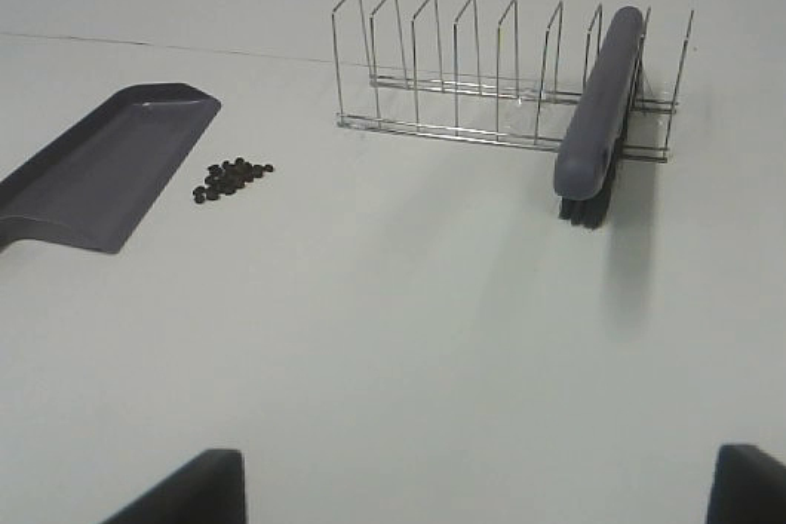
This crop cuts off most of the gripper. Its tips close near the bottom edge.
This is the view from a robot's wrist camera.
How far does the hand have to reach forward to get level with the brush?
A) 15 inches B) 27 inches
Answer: A) 15 inches
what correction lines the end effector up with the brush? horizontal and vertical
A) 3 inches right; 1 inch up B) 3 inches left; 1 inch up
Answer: A) 3 inches right; 1 inch up
